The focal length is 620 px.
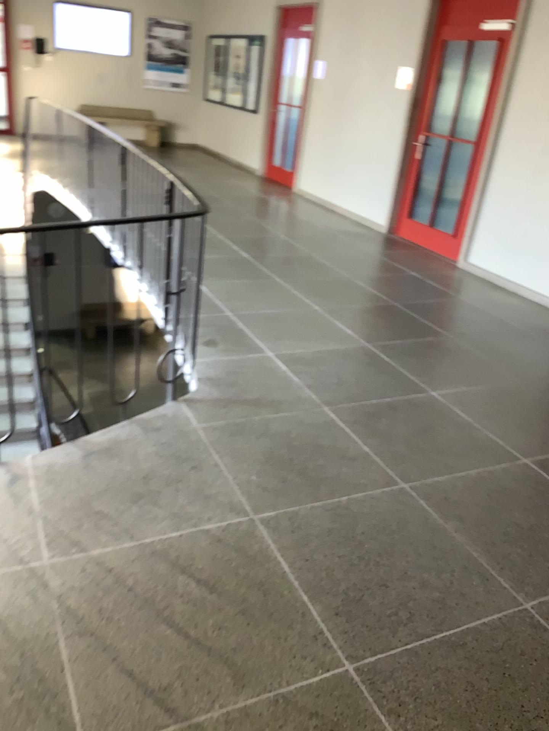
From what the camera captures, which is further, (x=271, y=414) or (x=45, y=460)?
(x=271, y=414)

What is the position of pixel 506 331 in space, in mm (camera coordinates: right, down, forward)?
(1673, -234, 4473)

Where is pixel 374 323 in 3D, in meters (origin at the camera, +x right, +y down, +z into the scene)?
(0.70, -0.29, 4.37)

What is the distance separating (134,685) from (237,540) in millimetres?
643

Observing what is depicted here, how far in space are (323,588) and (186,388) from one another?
1.43 metres

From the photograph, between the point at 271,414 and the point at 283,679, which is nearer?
the point at 283,679

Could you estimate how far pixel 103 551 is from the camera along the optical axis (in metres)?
2.04

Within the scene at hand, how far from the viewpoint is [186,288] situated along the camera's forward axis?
304 centimetres

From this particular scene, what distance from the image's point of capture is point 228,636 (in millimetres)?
1785

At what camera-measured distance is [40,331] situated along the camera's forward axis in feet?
7.68

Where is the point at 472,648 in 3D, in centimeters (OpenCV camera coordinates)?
(59, 85, 185)

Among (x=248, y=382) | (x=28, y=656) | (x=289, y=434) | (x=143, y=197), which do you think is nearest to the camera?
(x=28, y=656)

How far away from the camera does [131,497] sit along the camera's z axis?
7.60ft

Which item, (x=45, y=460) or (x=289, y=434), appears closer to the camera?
(x=45, y=460)

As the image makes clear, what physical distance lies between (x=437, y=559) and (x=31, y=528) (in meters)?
1.42

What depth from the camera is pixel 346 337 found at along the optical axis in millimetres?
4059

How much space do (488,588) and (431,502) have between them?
0.47 m

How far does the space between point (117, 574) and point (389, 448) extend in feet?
4.54

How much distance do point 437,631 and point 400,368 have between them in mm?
1981

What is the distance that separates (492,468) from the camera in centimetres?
277

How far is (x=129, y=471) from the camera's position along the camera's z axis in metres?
2.46

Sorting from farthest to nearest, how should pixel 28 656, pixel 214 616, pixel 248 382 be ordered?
pixel 248 382 → pixel 214 616 → pixel 28 656

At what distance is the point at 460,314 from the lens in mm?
4723
